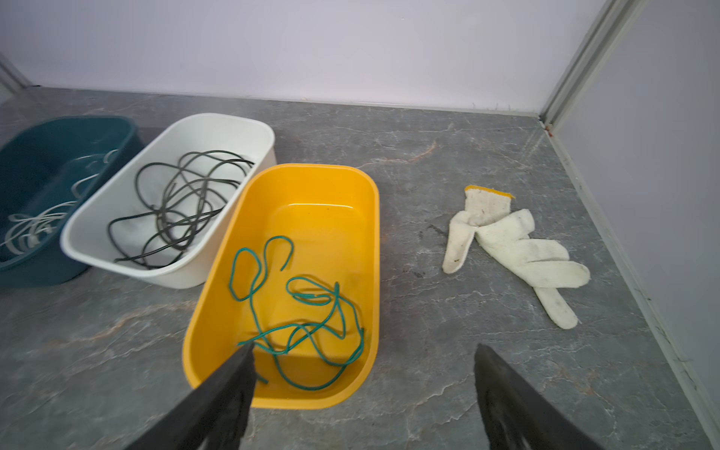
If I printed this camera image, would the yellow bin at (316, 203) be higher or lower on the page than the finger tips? higher
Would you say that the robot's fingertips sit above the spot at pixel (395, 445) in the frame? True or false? true
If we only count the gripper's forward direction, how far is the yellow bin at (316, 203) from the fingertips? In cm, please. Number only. 27.6
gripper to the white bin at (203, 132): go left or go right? left
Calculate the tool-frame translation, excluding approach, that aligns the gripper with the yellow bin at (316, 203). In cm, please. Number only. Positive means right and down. -6.5, 6.3
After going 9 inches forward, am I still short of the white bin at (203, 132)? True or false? true
